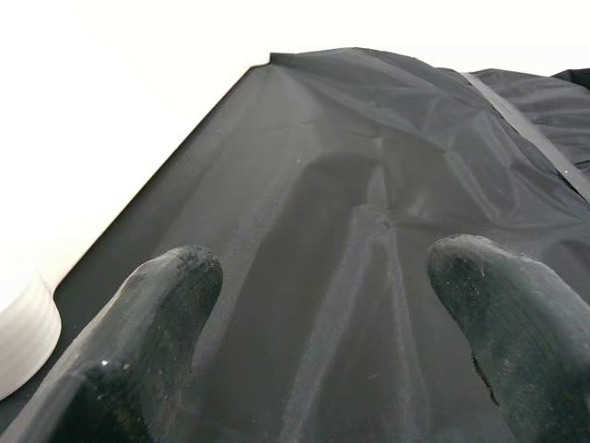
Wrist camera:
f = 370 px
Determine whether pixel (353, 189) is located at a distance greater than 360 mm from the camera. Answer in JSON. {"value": false}
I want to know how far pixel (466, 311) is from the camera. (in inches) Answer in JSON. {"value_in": 3.4}
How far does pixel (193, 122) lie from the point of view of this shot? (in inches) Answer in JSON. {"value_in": 12.2}
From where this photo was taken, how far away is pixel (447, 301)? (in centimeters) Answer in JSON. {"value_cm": 9.5}
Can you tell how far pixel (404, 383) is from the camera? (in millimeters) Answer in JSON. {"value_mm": 147}
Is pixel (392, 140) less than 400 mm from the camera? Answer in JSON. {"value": true}
